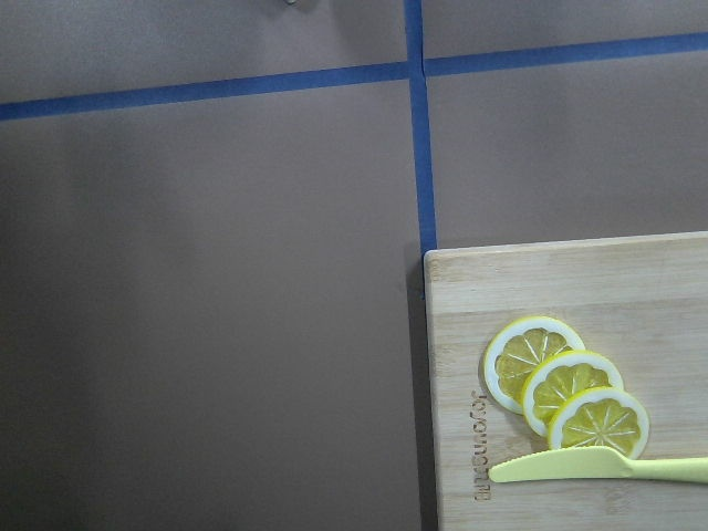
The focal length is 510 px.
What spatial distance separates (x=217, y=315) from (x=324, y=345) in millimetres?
71

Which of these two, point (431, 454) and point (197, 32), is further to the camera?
point (431, 454)

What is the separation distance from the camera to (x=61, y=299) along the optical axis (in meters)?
0.331

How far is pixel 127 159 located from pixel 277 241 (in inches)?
4.14

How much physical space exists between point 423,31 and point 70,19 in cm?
21.2

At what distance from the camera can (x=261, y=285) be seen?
0.322 metres

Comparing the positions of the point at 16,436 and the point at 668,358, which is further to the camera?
the point at 16,436

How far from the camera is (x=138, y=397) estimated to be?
33.5 cm

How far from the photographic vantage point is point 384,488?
332mm

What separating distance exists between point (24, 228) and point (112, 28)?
0.448 feet

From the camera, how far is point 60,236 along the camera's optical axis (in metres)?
0.326

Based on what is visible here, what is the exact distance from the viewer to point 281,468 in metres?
0.335

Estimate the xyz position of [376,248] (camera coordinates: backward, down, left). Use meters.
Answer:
(-0.315, -0.012, -0.014)

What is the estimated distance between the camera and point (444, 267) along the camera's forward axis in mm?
300

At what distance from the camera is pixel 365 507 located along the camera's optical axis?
13.18 inches

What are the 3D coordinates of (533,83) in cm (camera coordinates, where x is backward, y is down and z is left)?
(-29.8, -10.7, -10.4)

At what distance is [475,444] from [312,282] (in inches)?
5.48

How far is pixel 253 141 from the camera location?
12.28 inches

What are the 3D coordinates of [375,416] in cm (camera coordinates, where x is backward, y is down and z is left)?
(-32.7, 9.4, -1.3)

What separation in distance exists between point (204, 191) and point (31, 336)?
0.494 feet

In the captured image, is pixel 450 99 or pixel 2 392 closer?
pixel 450 99
